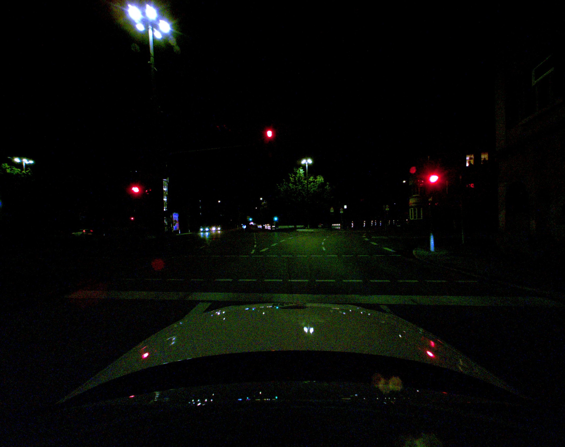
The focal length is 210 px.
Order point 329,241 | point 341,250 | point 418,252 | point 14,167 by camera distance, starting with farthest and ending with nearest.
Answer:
1. point 14,167
2. point 329,241
3. point 341,250
4. point 418,252

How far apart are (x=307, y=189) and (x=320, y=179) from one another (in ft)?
18.9

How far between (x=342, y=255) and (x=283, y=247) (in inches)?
181

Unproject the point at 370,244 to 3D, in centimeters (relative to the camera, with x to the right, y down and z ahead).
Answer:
(529, 141, 1324)

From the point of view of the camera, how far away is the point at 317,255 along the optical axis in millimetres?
9648

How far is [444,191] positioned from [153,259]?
43.0 ft

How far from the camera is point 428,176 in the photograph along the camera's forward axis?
27385 mm

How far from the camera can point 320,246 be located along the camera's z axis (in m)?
13.3

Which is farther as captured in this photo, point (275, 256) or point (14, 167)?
point (14, 167)

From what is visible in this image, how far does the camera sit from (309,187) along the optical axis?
42.7m

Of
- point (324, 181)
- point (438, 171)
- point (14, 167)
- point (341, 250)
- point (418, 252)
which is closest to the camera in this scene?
point (418, 252)

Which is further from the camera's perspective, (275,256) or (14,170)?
(14,170)

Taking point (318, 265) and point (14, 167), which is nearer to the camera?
point (318, 265)

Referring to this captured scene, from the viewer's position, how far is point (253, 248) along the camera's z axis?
1336 cm

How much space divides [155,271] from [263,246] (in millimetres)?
7303

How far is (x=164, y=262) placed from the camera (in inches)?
356

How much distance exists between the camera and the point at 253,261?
855 cm

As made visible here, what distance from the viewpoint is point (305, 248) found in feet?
40.9

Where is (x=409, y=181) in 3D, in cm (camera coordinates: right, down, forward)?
(1745, -566, 2988)

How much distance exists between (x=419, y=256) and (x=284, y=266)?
5.77 m

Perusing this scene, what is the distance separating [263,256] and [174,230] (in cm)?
3725

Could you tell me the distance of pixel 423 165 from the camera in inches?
380

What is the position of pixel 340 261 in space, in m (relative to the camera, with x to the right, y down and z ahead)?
(2.08, 1.50, 8.19)
